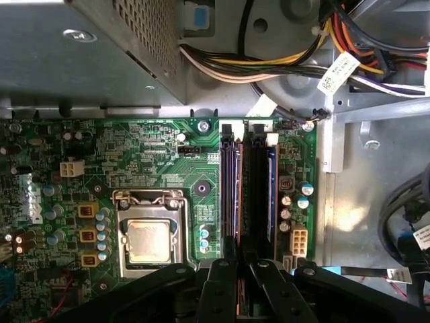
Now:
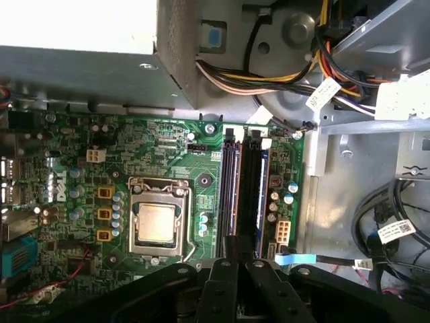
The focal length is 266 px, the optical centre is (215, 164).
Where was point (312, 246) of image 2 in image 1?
[333, 255]
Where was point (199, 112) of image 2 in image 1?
[190, 108]
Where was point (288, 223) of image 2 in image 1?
[304, 231]
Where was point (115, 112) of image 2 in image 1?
[91, 116]
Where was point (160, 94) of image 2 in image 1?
[135, 87]
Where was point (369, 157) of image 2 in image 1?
[394, 145]
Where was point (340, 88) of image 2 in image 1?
[358, 64]
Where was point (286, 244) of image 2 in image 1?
[304, 256]
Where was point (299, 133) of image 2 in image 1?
[311, 124]
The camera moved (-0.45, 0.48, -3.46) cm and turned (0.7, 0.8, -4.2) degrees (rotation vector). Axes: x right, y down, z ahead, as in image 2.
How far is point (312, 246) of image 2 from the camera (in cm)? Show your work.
In image 1: (333, 255)
Lens distortion: small
Corrected for the turn = (333, 255) rotated by (-0.7, -0.8, 4.2) degrees = (322, 266)
Parallax in y = 266 - 246 = 20 px
Pixels from centre = 266 - 164 = 102 px
Depth = (focal length * move down - pixels from centre * move ahead) / parallax = (266 * 0.48 - 102 * (-3.46)) / 20 = (127.68 - (-352.92)) / 20 = 480.6 / 20 = 24.0 cm
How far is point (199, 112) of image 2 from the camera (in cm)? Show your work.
In image 1: (190, 108)
Lens distortion: small
Corrected for the turn = (190, 108) rotated by (-0.7, -0.8, 4.2) degrees = (190, 109)
Parallax in x = 190 - 199 = -9 px, too small to triangulate
Estimated depth ≈ 22.7 cm
